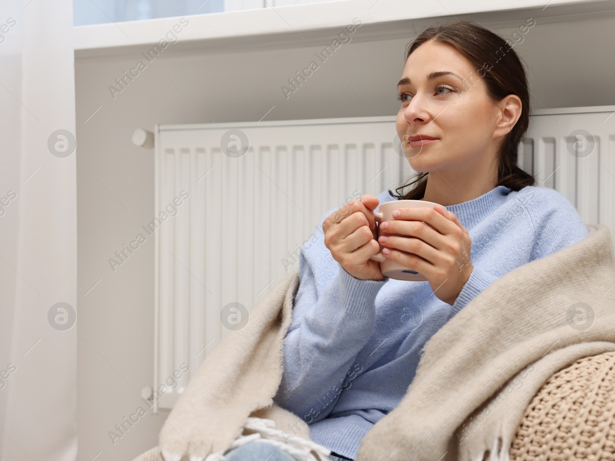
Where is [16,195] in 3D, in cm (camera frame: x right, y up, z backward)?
(-58, 7, -108)

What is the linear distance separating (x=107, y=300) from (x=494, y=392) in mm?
1128

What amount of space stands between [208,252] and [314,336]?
0.53m

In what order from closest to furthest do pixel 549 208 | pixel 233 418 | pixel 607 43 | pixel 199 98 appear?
pixel 233 418, pixel 549 208, pixel 607 43, pixel 199 98

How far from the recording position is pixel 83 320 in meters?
1.49

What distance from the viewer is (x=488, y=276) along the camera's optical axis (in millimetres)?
757

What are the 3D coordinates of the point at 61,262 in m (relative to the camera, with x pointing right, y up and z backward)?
(-0.51, -0.07, -1.11)

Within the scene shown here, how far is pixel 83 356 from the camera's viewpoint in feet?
4.90

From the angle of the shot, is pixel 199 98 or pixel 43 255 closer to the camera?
pixel 43 255

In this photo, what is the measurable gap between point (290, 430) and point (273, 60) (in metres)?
0.90

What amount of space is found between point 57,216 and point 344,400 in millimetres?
692

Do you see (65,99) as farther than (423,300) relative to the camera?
Yes

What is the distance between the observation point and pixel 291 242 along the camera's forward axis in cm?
122

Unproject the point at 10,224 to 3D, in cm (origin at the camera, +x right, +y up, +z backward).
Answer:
(-59, 1, -108)

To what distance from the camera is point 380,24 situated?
109cm

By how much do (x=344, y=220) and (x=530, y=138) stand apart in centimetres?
55

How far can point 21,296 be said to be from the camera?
1.08m

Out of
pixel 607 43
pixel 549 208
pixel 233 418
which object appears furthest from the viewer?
pixel 607 43

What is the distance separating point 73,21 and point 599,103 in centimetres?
131

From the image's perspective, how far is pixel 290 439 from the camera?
0.69 meters

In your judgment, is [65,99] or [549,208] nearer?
[549,208]

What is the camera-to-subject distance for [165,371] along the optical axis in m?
1.30

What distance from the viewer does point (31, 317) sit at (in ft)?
3.56
